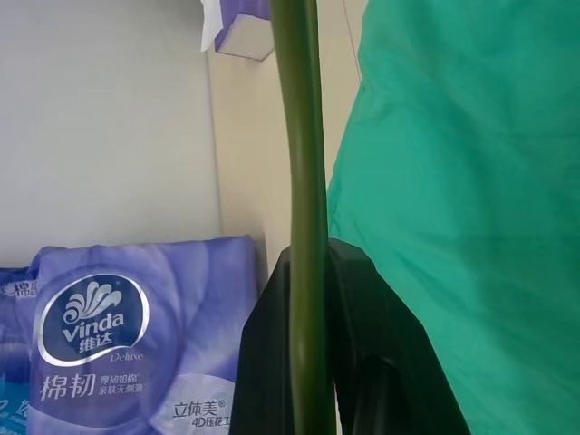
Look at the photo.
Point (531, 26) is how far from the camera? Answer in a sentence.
The depth is 134 millimeters.

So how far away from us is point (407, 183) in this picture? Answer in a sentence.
I'd estimate 203 millimeters.

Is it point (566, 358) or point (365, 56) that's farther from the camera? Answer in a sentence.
Point (365, 56) is further away.

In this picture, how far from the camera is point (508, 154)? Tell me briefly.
147 millimeters or so.

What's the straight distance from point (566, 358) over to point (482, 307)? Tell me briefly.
Somewhere around 36 millimeters.

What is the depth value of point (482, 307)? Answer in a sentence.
Point (482, 307) sits about 161 millimeters away.

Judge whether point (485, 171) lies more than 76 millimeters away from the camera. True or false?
True.

